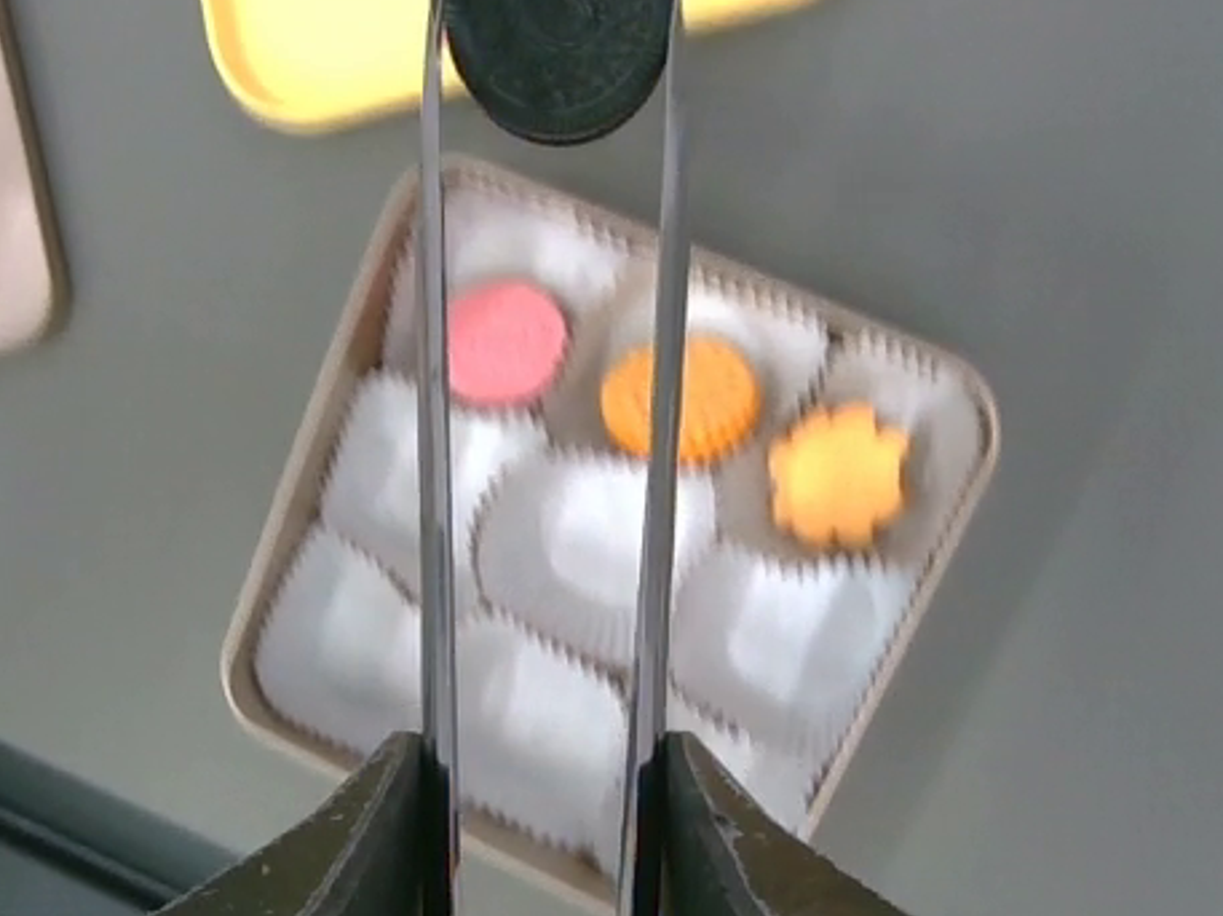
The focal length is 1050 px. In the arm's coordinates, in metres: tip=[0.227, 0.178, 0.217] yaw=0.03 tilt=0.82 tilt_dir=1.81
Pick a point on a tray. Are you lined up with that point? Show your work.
Tray: at (333, 585)
Spot straight below the gripper: (675, 630)
Gap right in the image ~ -0.121 m
Gap up in the image ~ 0.010 m
Image right, in the arm's axes = (cos(yaw), sin(yaw)) = (cos(0.03), sin(0.03)) = (1.000, 0.030)
Image up, in the arm's axes = (-sin(yaw), cos(yaw)) = (-0.030, 1.000)
Move = gap right * image right + gap up * image up = -0.121 * (1.000, 0.030) + 0.010 * (-0.030, 1.000) = (-0.121, 0.006) m
New position = tip + move = (0.227, 0.178) + (-0.121, 0.006) = (0.106, 0.184) m
Length of the move = sqrt((-0.121)**2 + 0.006**2) = 0.121 m
Lined up (within 0.02 m)? 0.121 >= 0.02, so no
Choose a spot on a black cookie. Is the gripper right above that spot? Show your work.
Black cookie: at (557, 38)
Spot straight below the gripper: (675, 630)
Gap right in the image ~ -0.002 m
Gap up in the image ~ 0.103 m
Image right, in the arm's axes = (cos(yaw), sin(yaw)) = (cos(0.03), sin(0.03)) = (1.000, 0.030)
Image up, in the arm's axes = (-sin(yaw), cos(yaw)) = (-0.030, 1.000)
Move = gap right * image right + gap up * image up = -0.002 * (1.000, 0.030) + 0.103 * (-0.030, 1.000) = (-0.005, 0.103) m
New position = tip + move = (0.227, 0.178) + (-0.005, 0.103) = (0.222, 0.281) m
Length of the move = sqrt((-0.005)**2 + 0.103**2) = 0.103 m
Lined up (within 0.02 m)? 0.103 >= 0.02, so no
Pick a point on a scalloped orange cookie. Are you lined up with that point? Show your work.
Scalloped orange cookie: at (836, 467)
Spot straight below the gripper: (675, 630)
Gap right in the image ~ 0.048 m
Gap up in the image ~ 0.051 m
Image right, in the arm's axes = (cos(yaw), sin(yaw)) = (cos(0.03), sin(0.03)) = (1.000, 0.030)
Image up, in the arm's axes = (-sin(yaw), cos(yaw)) = (-0.030, 1.000)
Move = gap right * image right + gap up * image up = 0.048 * (1.000, 0.030) + 0.051 * (-0.030, 1.000) = (0.046, 0.052) m
New position = tip + move = (0.227, 0.178) + (0.046, 0.052) = (0.273, 0.230) m
Length of the move = sqrt(0.046**2 + 0.052**2) = 0.069 m
Lined up (within 0.02 m)? 0.069 >= 0.02, so no
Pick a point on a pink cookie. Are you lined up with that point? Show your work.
Pink cookie: at (504, 325)
Spot straight below the gripper: (675, 630)
Gap right in the image ~ -0.056 m
Gap up in the image ~ 0.095 m
Image right, in the arm's axes = (cos(yaw), sin(yaw)) = (cos(0.03), sin(0.03)) = (1.000, 0.030)
Image up, in the arm's axes = (-sin(yaw), cos(yaw)) = (-0.030, 1.000)
Move = gap right * image right + gap up * image up = -0.056 * (1.000, 0.030) + 0.095 * (-0.030, 1.000) = (-0.059, 0.093) m
New position = tip + move = (0.227, 0.178) + (-0.059, 0.093) = (0.168, 0.271) m
Length of the move = sqrt((-0.059)**2 + 0.093**2) = 0.110 m
Lined up (within 0.02 m)? 0.110 >= 0.02, so no
